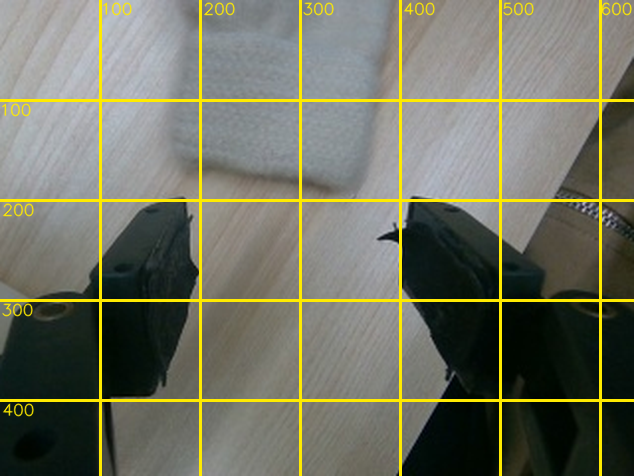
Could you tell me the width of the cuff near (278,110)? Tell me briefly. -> Looks like 50 mm.
